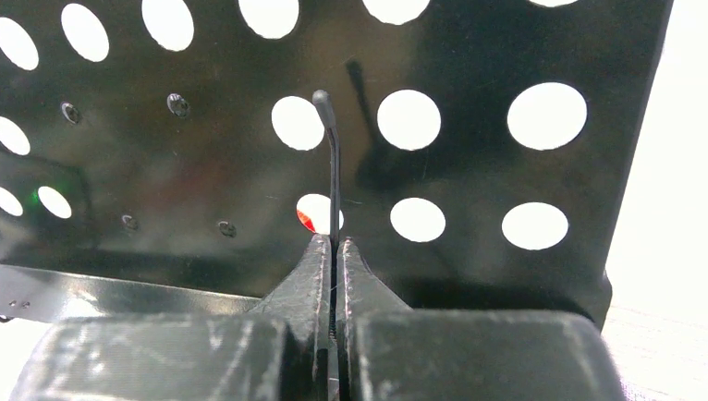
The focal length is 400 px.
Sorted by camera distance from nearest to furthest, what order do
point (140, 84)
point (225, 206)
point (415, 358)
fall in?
point (415, 358), point (140, 84), point (225, 206)

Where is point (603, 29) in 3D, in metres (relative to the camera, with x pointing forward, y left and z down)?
(0.111, -0.069, -0.047)

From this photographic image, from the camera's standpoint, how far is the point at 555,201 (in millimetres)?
142

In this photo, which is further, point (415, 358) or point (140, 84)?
point (140, 84)

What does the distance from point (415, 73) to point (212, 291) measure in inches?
7.04

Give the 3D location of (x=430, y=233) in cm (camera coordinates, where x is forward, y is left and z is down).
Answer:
(16.6, -3.1, 1.4)

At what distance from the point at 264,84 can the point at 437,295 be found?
0.12 metres

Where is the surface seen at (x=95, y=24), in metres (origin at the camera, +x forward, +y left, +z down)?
(0.158, 0.105, -0.072)

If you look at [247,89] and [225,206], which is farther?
[225,206]

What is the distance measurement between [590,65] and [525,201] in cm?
4.9

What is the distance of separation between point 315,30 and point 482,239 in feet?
0.33

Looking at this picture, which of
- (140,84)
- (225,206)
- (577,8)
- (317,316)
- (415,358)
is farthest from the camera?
(225,206)

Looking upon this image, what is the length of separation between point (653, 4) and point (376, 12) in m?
0.07

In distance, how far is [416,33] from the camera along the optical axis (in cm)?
12.3

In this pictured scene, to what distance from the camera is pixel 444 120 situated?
5.39 inches

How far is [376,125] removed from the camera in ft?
0.48

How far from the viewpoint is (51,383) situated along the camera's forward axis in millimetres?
30

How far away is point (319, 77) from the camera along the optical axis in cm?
14.2

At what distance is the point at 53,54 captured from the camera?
0.17m

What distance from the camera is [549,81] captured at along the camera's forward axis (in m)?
0.12

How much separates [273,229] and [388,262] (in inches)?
2.28

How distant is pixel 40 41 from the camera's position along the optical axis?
0.17 metres

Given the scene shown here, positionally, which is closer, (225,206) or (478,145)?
(478,145)
